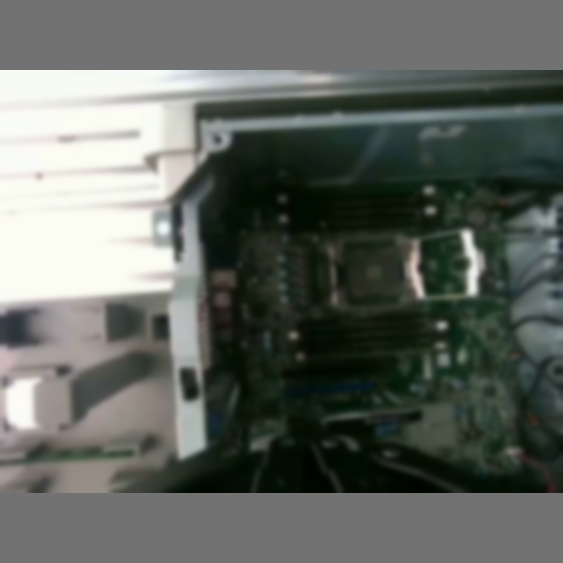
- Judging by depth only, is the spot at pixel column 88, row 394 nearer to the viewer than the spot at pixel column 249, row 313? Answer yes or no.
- Yes
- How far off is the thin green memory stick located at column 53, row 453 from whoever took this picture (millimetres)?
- Depth: 351 millimeters.
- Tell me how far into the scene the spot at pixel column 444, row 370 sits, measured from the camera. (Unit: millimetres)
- I'd estimate 361 millimeters.
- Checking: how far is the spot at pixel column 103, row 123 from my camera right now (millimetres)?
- Roughly 376 millimeters from the viewpoint.
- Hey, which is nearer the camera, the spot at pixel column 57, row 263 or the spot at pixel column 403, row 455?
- The spot at pixel column 403, row 455.
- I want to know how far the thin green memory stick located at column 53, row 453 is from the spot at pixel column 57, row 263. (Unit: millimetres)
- roughly 196 millimeters
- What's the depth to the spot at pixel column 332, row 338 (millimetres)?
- Roughly 356 millimeters.
